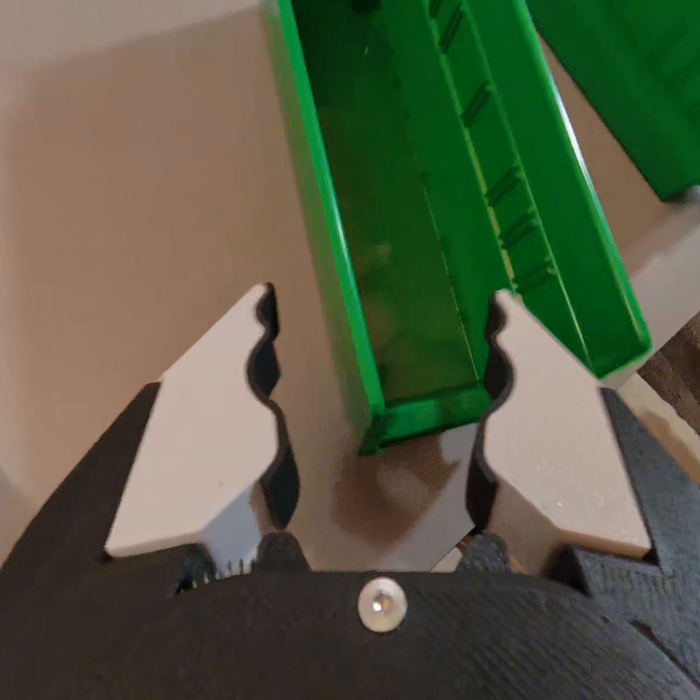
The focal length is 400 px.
Prompt: How much more remote from the camera is point 153,228 than point 523,657?
(A) 2cm (B) 8cm (C) 4cm (D) 17cm
Response: D

Prompt: At what distance from the camera does point 501,192 appear?
(A) 10cm (B) 18cm (C) 6cm (D) 32cm
Response: B

Prompt: So how far away from us is point 610,451 in this picture?
(A) 15cm (B) 3cm (C) 2cm (D) 7cm
Response: D

Prompt: the depth at point 506,494?
(A) 15cm (B) 7cm
Response: B

Prompt: Where along the depth axis is point 614,446, counting from the camera?
(A) 3cm (B) 4cm (C) 2cm (D) 7cm
Response: D

Prompt: What's the z-distance of point 474,225 from the camera?
(A) 14cm (B) 20cm (C) 30cm
Response: B

Prompt: Find the distance between point 506,494 and point 474,225.
(A) 26cm (B) 17cm
Response: B

